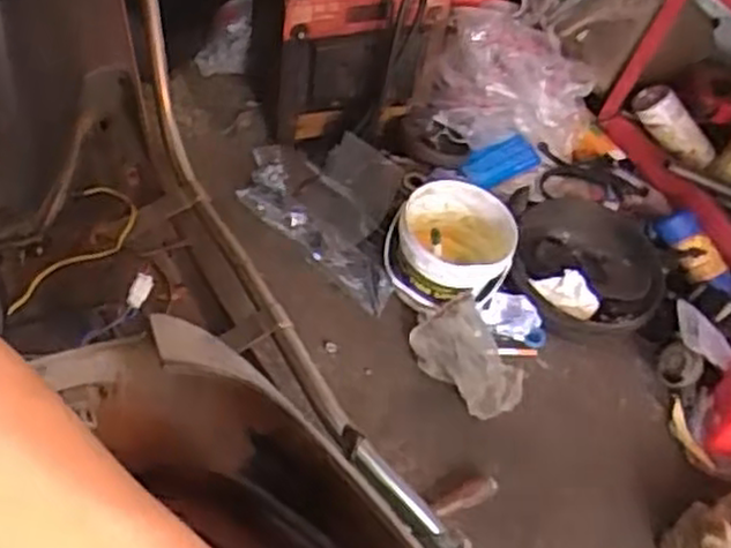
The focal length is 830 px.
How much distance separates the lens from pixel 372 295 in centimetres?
130.7

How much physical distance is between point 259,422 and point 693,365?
948 millimetres

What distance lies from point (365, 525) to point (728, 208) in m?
1.15

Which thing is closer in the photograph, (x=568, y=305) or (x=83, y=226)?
(x=83, y=226)

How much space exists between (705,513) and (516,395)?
0.837ft

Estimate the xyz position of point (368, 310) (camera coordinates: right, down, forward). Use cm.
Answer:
(0.1, 5.3, 130.2)

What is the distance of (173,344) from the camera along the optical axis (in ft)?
1.47

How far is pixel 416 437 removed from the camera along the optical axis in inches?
46.95

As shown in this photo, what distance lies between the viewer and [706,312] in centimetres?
128.4

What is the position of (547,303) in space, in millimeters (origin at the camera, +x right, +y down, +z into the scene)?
(265, 39, 1327)

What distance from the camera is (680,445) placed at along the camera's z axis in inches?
49.84

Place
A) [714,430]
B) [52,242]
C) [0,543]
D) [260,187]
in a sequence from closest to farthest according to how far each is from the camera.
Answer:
1. [0,543]
2. [52,242]
3. [714,430]
4. [260,187]

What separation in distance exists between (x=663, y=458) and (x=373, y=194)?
0.56 metres

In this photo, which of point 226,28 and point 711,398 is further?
point 226,28

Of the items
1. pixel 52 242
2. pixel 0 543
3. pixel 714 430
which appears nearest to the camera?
pixel 0 543

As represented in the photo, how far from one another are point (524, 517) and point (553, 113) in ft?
2.02

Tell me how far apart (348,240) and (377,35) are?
326 millimetres

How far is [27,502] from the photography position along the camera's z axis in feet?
0.93

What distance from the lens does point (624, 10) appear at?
136.2cm

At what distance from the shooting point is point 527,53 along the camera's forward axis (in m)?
1.36

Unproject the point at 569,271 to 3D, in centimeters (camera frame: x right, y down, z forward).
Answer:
(30.2, -1.0, 134.6)

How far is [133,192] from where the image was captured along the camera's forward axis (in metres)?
0.97

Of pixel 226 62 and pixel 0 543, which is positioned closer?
pixel 0 543
